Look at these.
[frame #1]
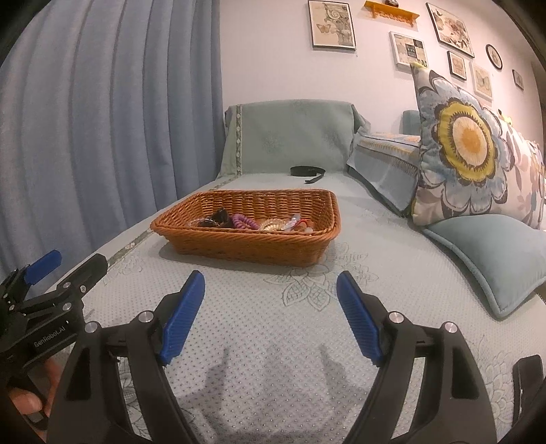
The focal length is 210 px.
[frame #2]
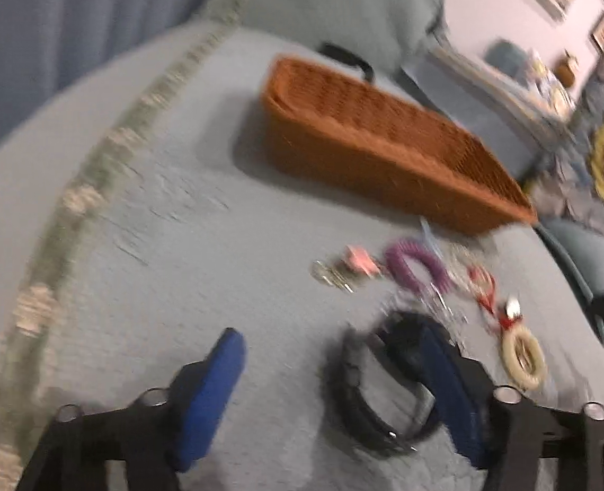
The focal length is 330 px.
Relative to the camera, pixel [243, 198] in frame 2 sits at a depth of 23.4 centimetres.
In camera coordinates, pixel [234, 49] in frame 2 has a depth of 58.6 centimetres.
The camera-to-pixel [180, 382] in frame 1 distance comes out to 12.8 centimetres.
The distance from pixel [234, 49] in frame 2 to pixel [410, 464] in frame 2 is 72.1 centimetres.
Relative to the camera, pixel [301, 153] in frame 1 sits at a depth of 113.6 centimetres.
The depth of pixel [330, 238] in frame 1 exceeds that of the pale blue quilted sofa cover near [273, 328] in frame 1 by 4.3 centimetres.
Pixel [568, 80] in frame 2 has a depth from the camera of 112.0 centimetres.
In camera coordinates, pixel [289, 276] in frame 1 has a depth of 26.7 centimetres.
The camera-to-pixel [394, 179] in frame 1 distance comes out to 53.5 centimetres.
